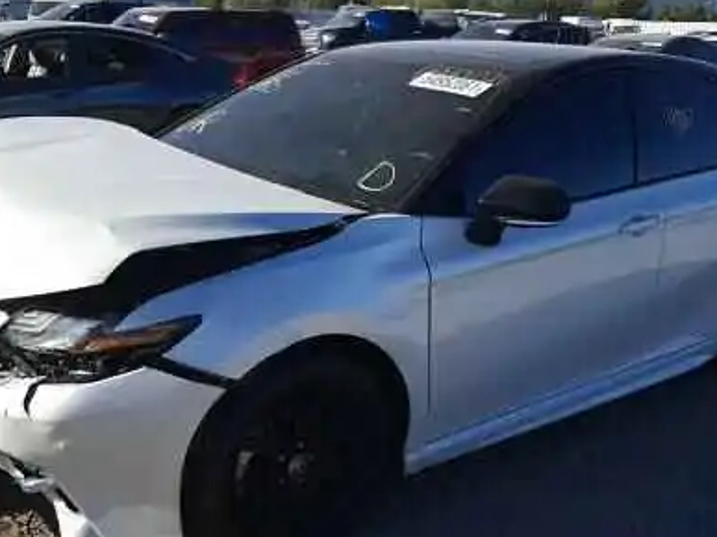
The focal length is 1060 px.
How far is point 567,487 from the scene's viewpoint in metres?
3.84

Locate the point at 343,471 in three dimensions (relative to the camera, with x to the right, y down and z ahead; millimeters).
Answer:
(-46, 617, 3229)

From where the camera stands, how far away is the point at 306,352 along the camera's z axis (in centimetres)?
295

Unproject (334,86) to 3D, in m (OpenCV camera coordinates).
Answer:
(-0.10, -0.72, 4.18)

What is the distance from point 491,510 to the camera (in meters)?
3.64

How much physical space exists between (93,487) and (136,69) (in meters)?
7.09

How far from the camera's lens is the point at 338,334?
9.79 ft

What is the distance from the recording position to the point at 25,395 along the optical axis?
2628 millimetres

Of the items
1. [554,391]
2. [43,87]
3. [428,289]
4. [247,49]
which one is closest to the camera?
[428,289]

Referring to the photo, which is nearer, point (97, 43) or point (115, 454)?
point (115, 454)

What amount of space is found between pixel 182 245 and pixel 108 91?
6623 millimetres

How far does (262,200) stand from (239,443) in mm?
754

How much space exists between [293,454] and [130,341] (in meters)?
0.68

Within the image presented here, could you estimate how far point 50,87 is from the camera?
885 cm

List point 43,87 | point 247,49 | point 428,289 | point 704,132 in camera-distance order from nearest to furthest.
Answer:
point 428,289, point 704,132, point 43,87, point 247,49

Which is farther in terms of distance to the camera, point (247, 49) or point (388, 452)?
point (247, 49)

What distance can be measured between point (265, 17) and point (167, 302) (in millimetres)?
11248

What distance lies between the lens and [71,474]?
266cm

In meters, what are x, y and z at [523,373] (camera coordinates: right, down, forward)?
(0.56, 0.36, 3.63)

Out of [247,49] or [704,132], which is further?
[247,49]

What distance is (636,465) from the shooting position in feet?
13.3

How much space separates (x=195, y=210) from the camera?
2.99m

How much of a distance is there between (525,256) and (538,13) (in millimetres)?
69141
